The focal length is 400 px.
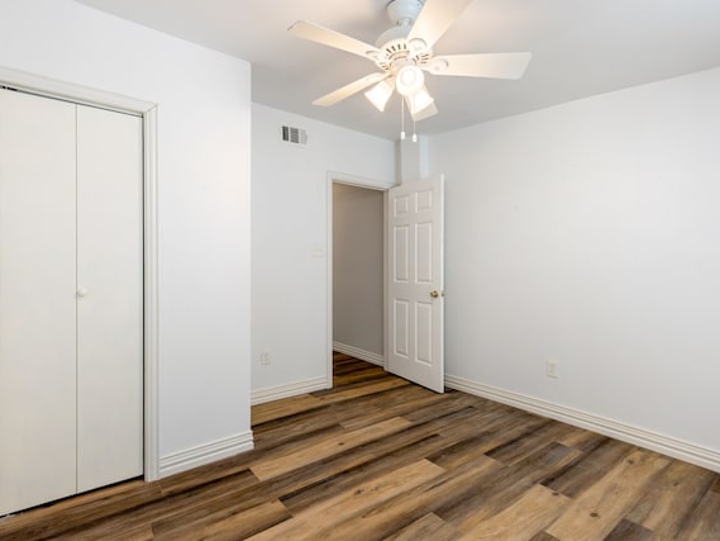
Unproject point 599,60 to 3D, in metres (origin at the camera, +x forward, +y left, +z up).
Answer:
(2.40, -1.42, 1.25)

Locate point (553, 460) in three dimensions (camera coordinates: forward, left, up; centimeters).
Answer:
(250, -120, -118)

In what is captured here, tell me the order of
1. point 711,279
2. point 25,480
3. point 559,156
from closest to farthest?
point 25,480 < point 711,279 < point 559,156

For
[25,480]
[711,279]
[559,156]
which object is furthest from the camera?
[559,156]

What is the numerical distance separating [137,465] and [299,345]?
1645 millimetres

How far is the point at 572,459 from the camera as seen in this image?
2.52 m

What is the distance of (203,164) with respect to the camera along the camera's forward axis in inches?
90.5

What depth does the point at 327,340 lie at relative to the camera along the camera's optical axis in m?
3.76

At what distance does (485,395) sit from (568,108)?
2.47 meters

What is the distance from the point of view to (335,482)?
218 cm

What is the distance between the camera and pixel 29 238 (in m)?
1.80

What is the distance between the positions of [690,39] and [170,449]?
360 cm

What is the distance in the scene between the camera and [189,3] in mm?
1868

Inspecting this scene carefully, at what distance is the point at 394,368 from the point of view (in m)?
4.19

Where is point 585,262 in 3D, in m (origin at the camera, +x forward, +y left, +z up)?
(3.02, -1.68, 0.06)

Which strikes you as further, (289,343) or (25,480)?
(289,343)

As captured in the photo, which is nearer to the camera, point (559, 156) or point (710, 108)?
point (710, 108)

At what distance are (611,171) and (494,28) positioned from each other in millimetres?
1482

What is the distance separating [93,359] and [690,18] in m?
3.40

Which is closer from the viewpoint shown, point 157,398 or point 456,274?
point 157,398

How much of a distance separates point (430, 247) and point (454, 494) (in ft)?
7.03

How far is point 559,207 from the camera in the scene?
124 inches

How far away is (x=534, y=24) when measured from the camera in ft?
6.66
